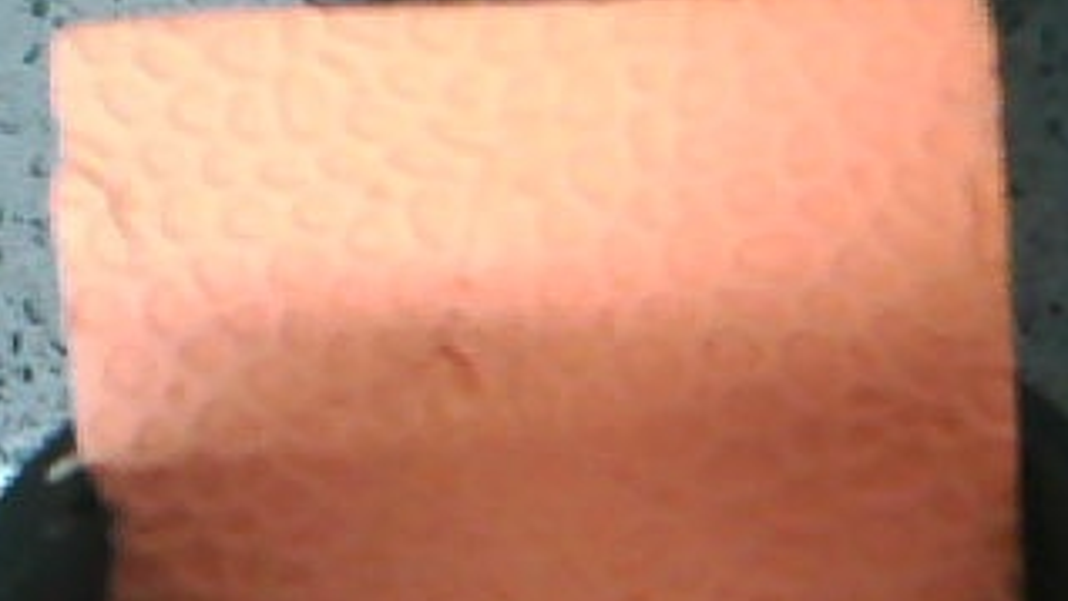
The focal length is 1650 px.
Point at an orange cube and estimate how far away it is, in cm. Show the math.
Location: (535, 310)
Endpoints: (96, 479), (1015, 443)
Span in the image = √((1015 − 96)² + (479 − 443)²) = 920 px
Physical span ≈ 5.5 cm
Depth = focal length × physical span ÷ span in the image = 1650 × 5.5 ÷ 920 = 9.9 cm
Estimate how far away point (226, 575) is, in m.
0.093
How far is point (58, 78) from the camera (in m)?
0.109
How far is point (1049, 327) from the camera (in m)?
0.164
